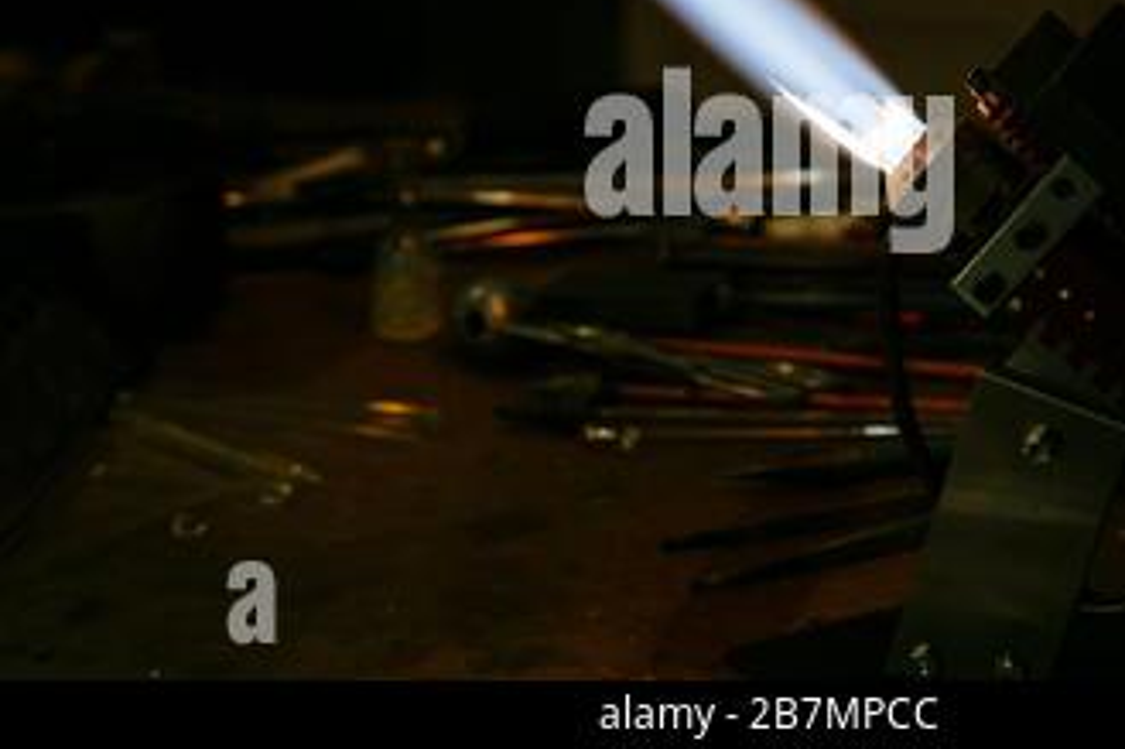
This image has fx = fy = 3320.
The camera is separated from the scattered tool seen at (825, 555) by 1.76 m.
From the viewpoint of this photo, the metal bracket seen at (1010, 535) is 1.57 m away.
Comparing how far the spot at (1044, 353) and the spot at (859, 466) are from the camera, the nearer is the spot at (1044, 353).
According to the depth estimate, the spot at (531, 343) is 2.08 m from the camera.
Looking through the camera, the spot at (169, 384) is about 2.06 m away.
